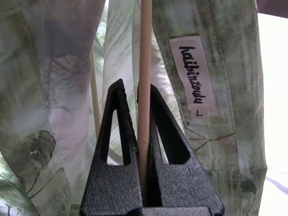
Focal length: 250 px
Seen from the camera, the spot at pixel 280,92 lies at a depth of 0.57 m.
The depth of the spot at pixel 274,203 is 0.42 m.
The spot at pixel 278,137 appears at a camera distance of 0.50 m.
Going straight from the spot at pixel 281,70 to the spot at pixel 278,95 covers 0.08 m.
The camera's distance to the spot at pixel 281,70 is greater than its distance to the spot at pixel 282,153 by 0.14 m.
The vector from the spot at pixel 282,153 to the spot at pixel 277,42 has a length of 0.34 m.
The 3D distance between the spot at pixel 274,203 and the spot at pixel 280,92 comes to 0.26 m.
